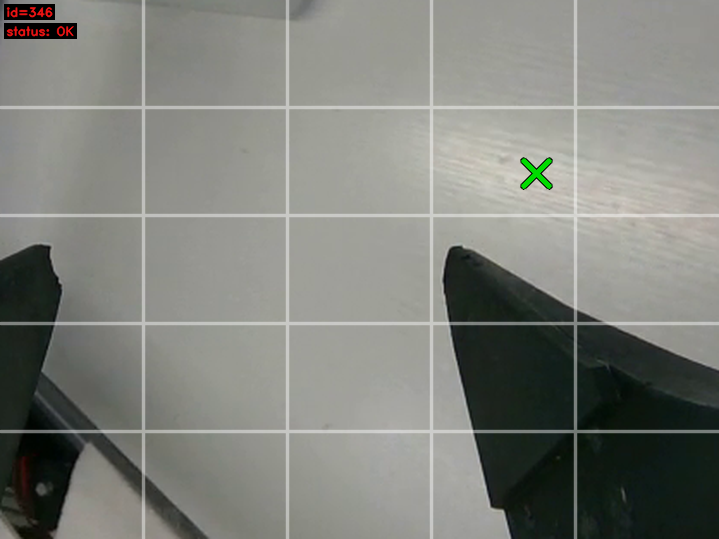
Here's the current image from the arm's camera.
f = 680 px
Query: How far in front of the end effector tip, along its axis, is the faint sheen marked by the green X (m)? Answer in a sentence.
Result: Counting only the direction the gripper points, the faint sheen marked by the green X is ahead of the jaw tips by 0.120 m.
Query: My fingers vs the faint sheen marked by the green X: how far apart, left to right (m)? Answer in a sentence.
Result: The lateral move that lines the hand up with the faint sheen marked by the green X is 0.125 m right.
